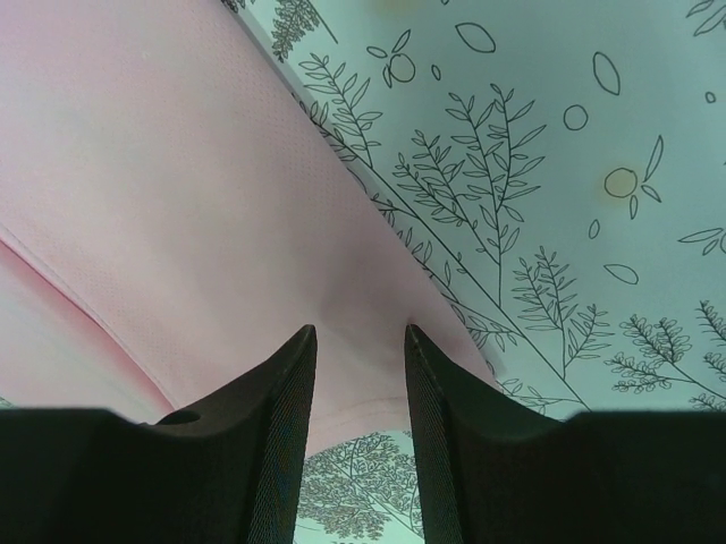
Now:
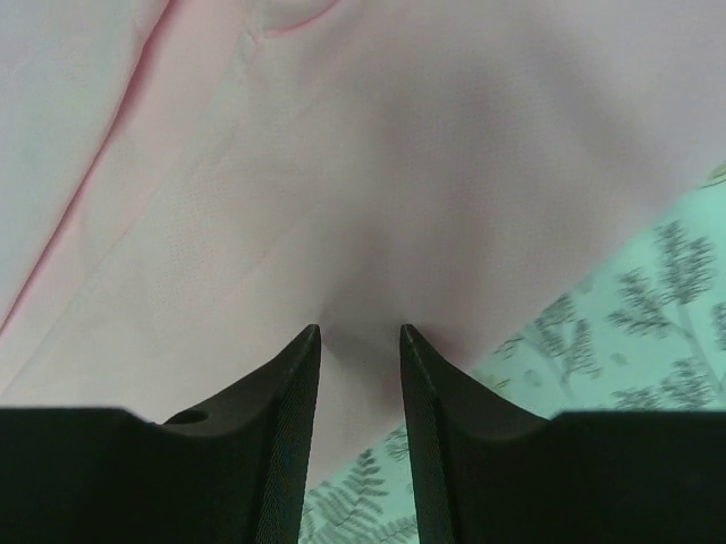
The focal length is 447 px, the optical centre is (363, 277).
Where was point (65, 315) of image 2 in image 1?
out of view
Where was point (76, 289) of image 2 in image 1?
out of view
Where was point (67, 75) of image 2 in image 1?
out of view
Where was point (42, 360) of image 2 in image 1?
out of view
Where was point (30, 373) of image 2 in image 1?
out of view
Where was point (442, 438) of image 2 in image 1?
on the gripper
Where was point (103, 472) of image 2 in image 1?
on the gripper
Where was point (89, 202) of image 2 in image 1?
out of view
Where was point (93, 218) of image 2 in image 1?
out of view
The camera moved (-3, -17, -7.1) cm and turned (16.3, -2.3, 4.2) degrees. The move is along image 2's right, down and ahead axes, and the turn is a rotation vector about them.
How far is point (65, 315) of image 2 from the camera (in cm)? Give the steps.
Same point in image 1: out of view, so can't triangulate
Depth ≈ 17.9 cm
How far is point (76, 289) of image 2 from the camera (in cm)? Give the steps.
Same point in image 1: out of view, so can't triangulate
Depth ≈ 17.3 cm
